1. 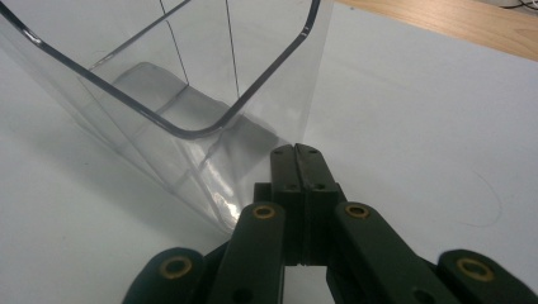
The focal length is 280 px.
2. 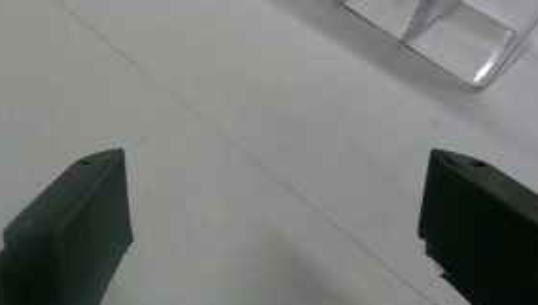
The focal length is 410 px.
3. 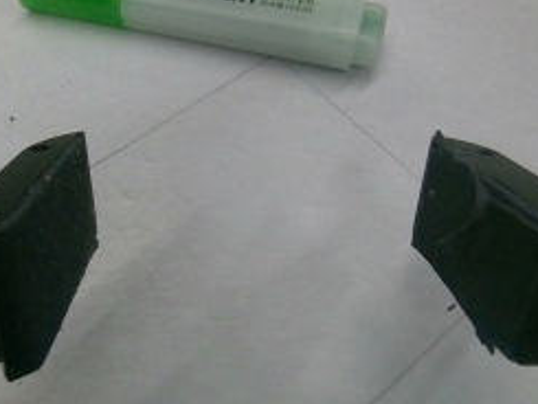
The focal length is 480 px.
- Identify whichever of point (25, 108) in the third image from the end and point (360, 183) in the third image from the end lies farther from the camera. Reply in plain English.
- Probably point (25, 108) in the third image from the end.
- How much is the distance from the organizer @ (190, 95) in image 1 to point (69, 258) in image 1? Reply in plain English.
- Close to 11.0 centimetres.
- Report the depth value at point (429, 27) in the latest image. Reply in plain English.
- Estimated at 16.5 centimetres.
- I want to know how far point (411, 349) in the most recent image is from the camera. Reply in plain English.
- I'd say 11.4 centimetres.
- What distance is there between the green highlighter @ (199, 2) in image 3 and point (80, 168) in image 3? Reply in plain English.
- I get 7.6 centimetres.
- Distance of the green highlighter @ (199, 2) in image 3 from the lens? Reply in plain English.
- It's 14.7 centimetres away.
